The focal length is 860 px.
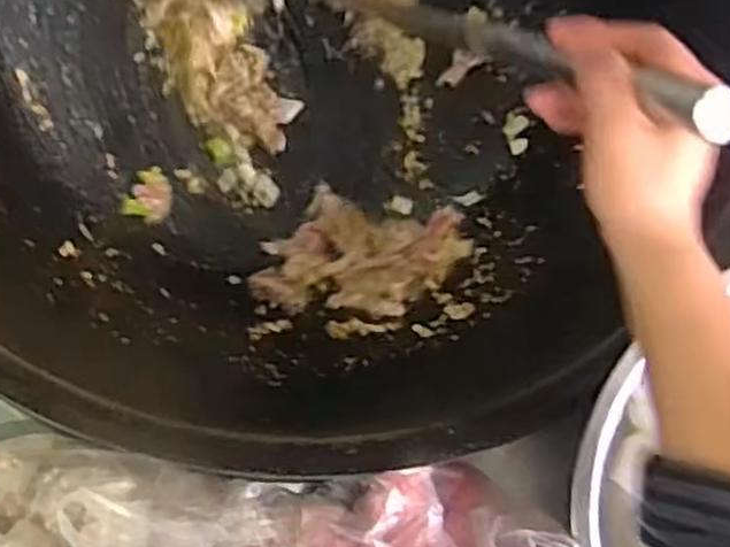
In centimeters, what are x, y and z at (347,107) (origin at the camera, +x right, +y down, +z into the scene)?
(-2.1, -16.9, 91.8)

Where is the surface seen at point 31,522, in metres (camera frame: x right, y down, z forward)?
(-0.224, 0.166, 0.547)

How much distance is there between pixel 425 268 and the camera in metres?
0.827

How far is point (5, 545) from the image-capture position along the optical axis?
54.3 cm

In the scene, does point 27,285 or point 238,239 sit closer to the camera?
point 27,285

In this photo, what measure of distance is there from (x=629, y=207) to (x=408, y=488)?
0.245 metres

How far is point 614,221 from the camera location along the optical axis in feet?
1.616

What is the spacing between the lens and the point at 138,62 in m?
0.891

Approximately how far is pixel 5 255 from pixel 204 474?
0.245m

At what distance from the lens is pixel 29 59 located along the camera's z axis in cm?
82.0

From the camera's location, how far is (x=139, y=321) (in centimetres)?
71.1

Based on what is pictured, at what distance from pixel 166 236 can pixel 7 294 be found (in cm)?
21.4

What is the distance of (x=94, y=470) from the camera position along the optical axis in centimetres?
56.7

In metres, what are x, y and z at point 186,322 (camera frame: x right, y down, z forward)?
(-0.156, 0.043, 0.741)

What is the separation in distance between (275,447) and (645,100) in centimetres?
32.1

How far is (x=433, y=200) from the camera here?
89.3 centimetres

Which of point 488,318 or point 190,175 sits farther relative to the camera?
point 190,175

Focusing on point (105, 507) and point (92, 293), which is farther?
point (92, 293)

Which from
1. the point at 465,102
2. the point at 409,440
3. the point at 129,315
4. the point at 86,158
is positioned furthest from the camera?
the point at 465,102

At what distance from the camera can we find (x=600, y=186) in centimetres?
49.5

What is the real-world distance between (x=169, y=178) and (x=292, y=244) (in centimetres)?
13.7

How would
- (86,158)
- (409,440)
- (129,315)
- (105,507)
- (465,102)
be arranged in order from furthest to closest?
(465,102) > (86,158) > (129,315) > (409,440) > (105,507)

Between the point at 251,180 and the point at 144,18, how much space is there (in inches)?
7.73
